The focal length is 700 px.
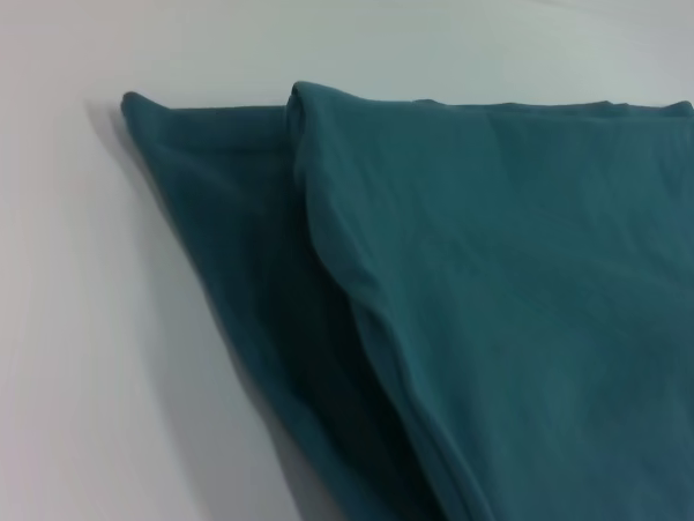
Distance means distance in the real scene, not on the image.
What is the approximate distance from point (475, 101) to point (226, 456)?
0.28 m

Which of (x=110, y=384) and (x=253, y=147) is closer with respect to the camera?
(x=110, y=384)

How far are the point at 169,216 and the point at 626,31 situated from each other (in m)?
0.50

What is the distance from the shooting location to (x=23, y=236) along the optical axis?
0.743 feet

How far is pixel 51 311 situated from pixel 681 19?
0.71 metres

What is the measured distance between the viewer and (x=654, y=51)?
622 mm

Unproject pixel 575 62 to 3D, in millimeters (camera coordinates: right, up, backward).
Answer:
(167, 144, -520)

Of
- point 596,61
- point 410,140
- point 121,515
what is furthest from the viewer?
point 596,61

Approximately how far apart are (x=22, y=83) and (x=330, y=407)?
0.16 meters

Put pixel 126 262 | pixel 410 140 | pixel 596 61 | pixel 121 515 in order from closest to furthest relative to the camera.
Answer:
pixel 121 515, pixel 126 262, pixel 410 140, pixel 596 61

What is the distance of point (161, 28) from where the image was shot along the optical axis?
0.32m

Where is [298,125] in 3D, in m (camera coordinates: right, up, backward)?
(-0.022, 0.060, -0.315)

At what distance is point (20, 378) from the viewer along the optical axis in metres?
0.20

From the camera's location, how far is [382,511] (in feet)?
0.75

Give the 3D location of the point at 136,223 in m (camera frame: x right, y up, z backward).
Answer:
(-0.074, 0.013, -0.250)

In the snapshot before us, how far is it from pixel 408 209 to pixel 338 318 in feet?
0.27

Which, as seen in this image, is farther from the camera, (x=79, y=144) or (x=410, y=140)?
(x=410, y=140)

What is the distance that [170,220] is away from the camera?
0.26 m

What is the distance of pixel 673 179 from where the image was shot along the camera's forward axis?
467 mm

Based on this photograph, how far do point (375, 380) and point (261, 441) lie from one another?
1.95 inches

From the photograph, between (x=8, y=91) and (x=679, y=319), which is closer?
(x=8, y=91)

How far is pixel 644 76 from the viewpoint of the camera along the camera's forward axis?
0.57 m

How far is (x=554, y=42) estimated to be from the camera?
0.52m
